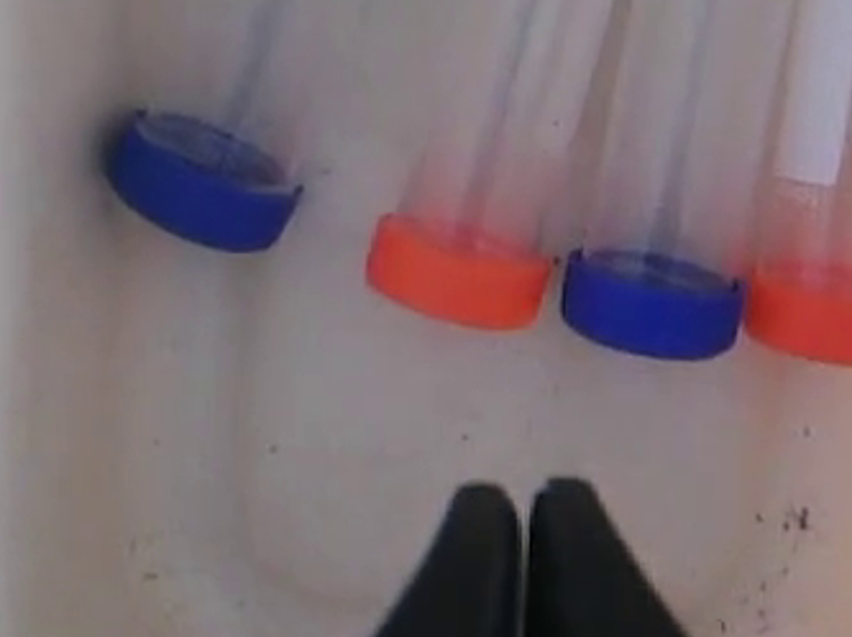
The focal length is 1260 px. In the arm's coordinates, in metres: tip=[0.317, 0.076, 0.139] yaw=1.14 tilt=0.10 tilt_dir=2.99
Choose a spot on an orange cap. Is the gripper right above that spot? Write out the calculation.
Orange cap: at (477, 282)
Where the gripper would land: (540, 241)
Gap right in the image ≈ -0.010 m
Gap up in the image ≈ -0.004 m
Image right, in the arm's axes = (cos(yaw), sin(yaw)) = (cos(1.14), sin(1.14)) = (0.418, 0.909)
Image up, in the arm's axes = (-sin(yaw), cos(yaw)) = (-0.909, 0.418)
Move = gap right · image right + gap up · image up = -0.010 · (0.418, 0.909) + (-0.004) · (-0.909, 0.418) = (-0.001, -0.011) m
Target = tip + move = (0.317, 0.076) + (-0.001, -0.011) = (0.316, 0.065) m
Distance to move = √((-0.001)² + (-0.011)²) = 0.011 m
Lined up (within 0.02 m)? 0.011 < 0.02, so yes
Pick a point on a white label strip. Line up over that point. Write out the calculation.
White label strip: at (825, 62)
Where the gripper would land: (540, 241)
Gap right in the image ≈ 0.054 m
Gap up in the image ≈ 0.035 m
Image right, in the arm's axes = (cos(yaw), sin(yaw)) = (cos(1.14), sin(1.14)) = (0.418, 0.909)
Image up, in the arm's axes = (-sin(yaw), cos(yaw)) = (-0.909, 0.418)
Move = gap right · image right + gap up · image up = 0.054 · (0.418, 0.909) + 0.035 · (-0.909, 0.418) = (-0.009, 0.064) m
Target = tip + move = (0.317, 0.076) + (-0.009, 0.064) = (0.308, 0.140) m
Distance to move = √((-0.009)² + 0.064²) = 0.065 m
Lined up to begin with (within 0.02 m)? 0.065 ≥ 0.02, so no
